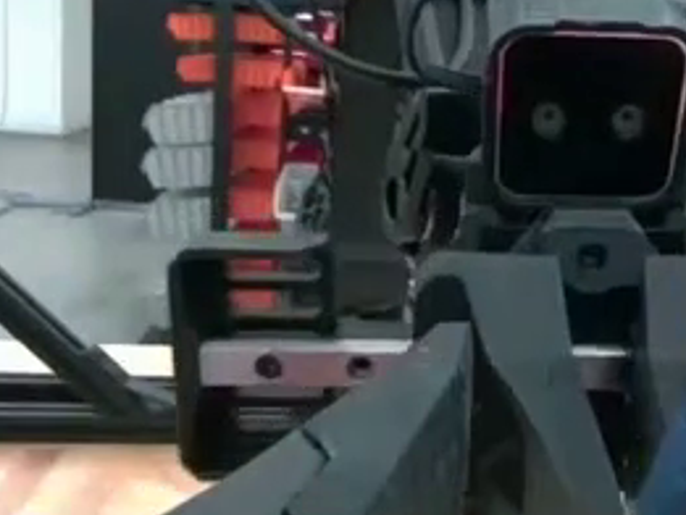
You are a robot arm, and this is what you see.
[request] Which is more close to camera, point [608, 379] or point [69, 64]?
[reply] Point [608, 379].
[request] Need the farther of point [645, 182] and point [119, 72] from the camera.
[reply] Point [119, 72].
[request] Can you tell how far point [30, 93] is from the camera? Roughly is fine.
[reply] 5.3 m.
[request] how far away is point [124, 106] from the camera in this shot
Roughly is fine.
[reply] 4.3 m.
